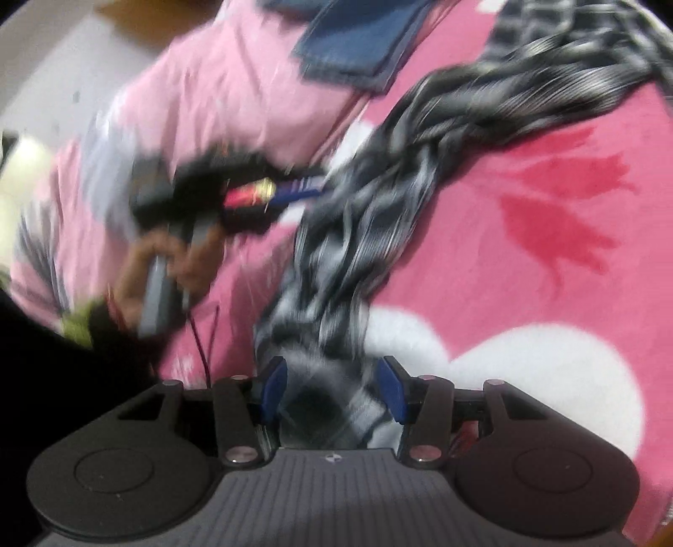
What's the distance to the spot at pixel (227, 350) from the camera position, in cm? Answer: 36.2 centimeters.
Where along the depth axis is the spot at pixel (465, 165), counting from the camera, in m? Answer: 0.195 meters.
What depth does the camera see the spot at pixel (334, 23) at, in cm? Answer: 32.4 centimeters.
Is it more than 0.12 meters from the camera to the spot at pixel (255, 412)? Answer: Nope.
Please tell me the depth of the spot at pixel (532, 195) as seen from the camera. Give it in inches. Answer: 5.9 inches.
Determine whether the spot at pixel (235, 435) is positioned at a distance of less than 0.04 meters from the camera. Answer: Nope.
